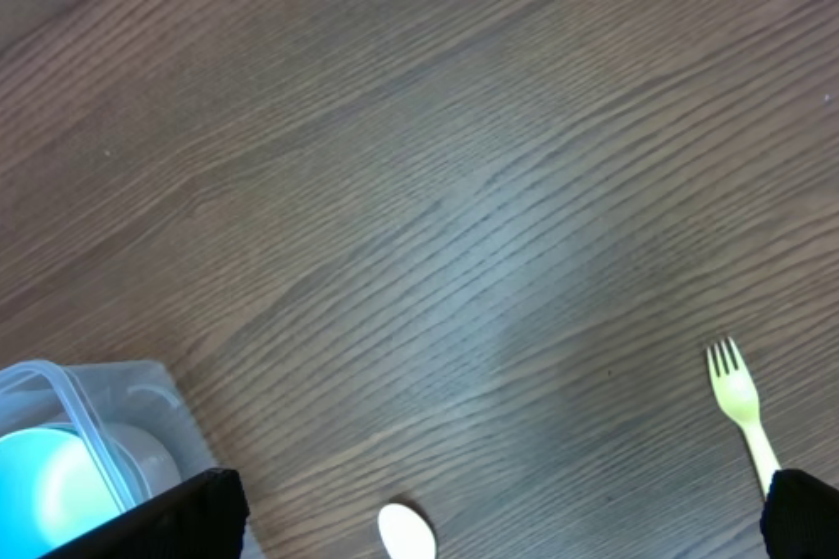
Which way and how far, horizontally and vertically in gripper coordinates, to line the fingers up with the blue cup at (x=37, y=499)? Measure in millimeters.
Move 314 millimeters left and 205 millimeters down.
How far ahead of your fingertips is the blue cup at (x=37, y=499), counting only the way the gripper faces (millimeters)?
Close to 206 millimeters.
